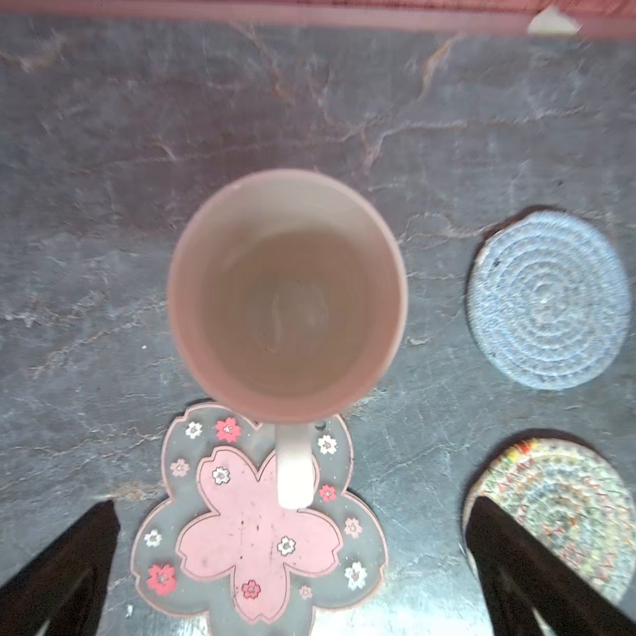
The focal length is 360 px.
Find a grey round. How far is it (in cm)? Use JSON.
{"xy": [548, 299], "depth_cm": 23.2}
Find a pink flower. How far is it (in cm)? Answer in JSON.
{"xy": [227, 427], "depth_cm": 22.8}
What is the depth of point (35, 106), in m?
0.246
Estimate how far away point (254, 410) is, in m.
0.121
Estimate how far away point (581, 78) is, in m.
0.252
